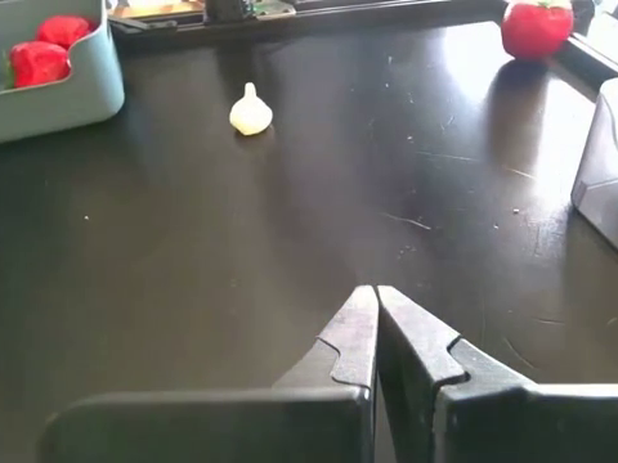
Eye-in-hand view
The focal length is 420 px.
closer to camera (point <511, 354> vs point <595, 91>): Point <511, 354>.
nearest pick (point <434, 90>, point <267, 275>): Point <267, 275>.
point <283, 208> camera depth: 12.2 inches.
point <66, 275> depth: 11.0 inches.
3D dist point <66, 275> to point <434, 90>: 14.2 inches.
